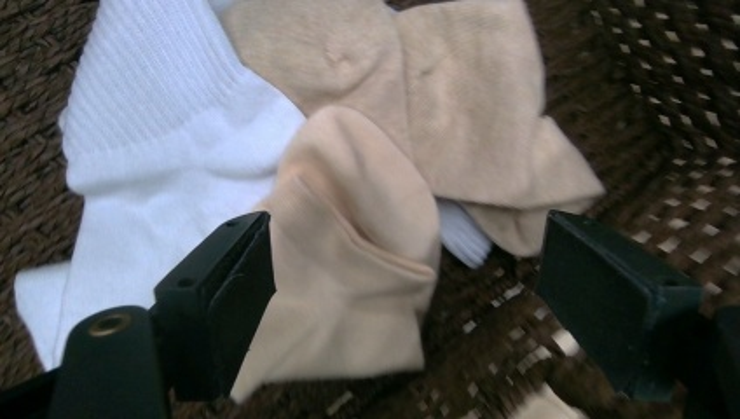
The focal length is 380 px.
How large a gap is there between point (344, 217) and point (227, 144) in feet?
0.169

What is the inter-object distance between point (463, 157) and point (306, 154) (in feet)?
0.216

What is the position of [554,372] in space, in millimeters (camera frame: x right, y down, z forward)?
(63, 56, 129)

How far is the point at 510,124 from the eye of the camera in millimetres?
153

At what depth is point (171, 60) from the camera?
12.9cm

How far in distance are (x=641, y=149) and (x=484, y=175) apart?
0.114 metres

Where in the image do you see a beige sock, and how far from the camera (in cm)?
(367, 262), 14.4 cm

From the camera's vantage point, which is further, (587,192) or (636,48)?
(636,48)

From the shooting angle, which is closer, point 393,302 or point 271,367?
point 271,367

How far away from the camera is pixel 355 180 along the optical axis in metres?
0.147

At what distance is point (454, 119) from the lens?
0.531 feet

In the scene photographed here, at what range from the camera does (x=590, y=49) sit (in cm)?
19.7

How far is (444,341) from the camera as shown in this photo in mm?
183

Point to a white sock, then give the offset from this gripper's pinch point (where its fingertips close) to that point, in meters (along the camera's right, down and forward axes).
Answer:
(166, 149), offset (-0.084, -0.030, 0.024)

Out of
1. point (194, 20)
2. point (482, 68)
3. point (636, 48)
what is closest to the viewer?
point (194, 20)

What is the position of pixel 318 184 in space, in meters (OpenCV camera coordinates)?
(-0.019, -0.009, 0.139)

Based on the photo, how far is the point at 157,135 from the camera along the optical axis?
13.5 cm

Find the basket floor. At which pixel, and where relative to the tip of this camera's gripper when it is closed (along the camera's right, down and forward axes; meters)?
[681,201], offset (0.128, -0.011, 0.053)

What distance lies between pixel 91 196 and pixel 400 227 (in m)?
0.116

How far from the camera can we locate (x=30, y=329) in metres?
0.135
